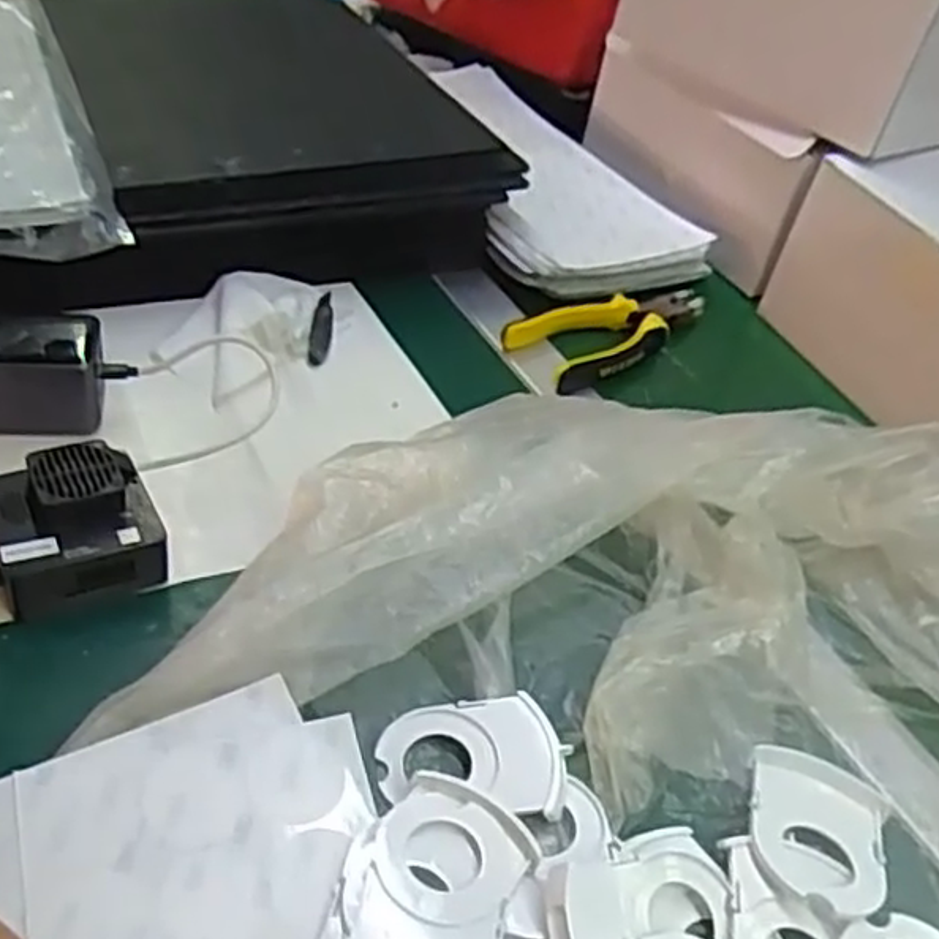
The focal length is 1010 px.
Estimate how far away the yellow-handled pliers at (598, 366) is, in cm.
68.8
